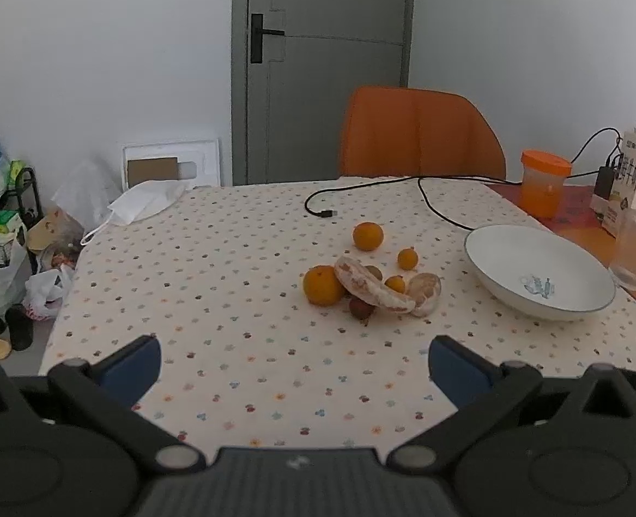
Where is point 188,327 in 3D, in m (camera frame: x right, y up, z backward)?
(-0.122, -0.066, -0.369)

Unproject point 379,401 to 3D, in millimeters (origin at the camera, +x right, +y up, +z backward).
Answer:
(50, -113, -306)

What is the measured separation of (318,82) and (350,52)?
0.222 m

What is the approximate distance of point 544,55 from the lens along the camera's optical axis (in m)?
1.038

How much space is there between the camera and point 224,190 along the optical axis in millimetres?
684

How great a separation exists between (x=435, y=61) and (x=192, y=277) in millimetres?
1660

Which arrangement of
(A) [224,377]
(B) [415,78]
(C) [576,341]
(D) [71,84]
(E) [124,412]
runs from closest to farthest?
1. (E) [124,412]
2. (A) [224,377]
3. (C) [576,341]
4. (D) [71,84]
5. (B) [415,78]

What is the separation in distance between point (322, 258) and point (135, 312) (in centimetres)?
23.1

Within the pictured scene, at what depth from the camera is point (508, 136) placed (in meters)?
1.293

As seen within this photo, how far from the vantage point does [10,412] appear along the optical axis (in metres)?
0.058

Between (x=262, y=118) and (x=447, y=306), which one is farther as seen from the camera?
(x=262, y=118)

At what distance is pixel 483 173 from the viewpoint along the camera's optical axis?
991mm

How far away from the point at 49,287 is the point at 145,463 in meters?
1.662

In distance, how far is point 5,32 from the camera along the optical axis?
1209 mm

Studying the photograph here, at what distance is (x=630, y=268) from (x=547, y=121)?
840 mm

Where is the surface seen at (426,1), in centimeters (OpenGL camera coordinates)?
(53.4, 120.5, -158.8)

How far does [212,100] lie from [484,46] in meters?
1.202

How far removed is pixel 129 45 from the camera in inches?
57.79

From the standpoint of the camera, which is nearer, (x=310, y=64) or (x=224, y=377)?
(x=224, y=377)

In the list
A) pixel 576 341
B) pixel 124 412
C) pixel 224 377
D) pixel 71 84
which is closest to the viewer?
pixel 124 412

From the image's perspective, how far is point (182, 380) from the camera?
309mm

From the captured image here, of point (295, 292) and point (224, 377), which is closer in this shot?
point (224, 377)

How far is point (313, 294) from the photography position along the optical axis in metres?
0.404
